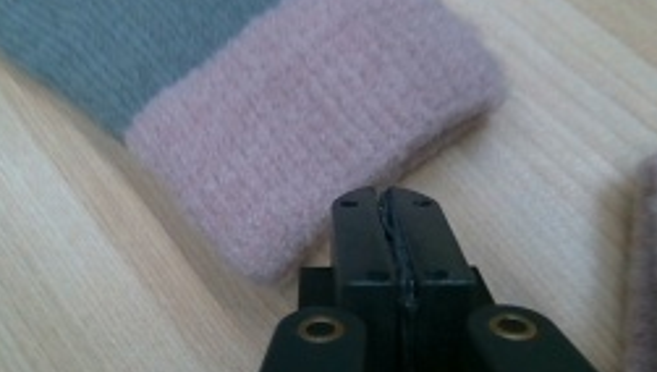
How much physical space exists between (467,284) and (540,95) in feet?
0.282

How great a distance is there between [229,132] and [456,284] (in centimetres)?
7.1

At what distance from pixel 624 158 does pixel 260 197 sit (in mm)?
89

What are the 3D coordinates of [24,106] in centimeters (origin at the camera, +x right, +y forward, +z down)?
(-8.1, 15.2, -2.1)

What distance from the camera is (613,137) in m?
0.140

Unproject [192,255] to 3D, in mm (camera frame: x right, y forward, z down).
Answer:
(-33, 137, 17)

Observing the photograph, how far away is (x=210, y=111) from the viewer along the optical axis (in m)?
0.131

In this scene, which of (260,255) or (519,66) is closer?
(260,255)

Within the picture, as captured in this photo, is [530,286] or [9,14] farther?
[9,14]

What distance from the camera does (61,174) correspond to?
14.6 centimetres

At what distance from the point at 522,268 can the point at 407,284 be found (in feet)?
0.210

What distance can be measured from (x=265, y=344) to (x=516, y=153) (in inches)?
3.00

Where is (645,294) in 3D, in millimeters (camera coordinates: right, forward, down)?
(70, 124, 24)

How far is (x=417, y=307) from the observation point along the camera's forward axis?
75mm

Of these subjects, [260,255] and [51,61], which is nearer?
[260,255]

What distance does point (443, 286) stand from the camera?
75mm

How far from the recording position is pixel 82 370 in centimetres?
13.0

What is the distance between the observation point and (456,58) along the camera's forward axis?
0.427 feet

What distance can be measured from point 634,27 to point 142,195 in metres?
0.134

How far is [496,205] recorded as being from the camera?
13.7 centimetres

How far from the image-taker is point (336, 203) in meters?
0.120
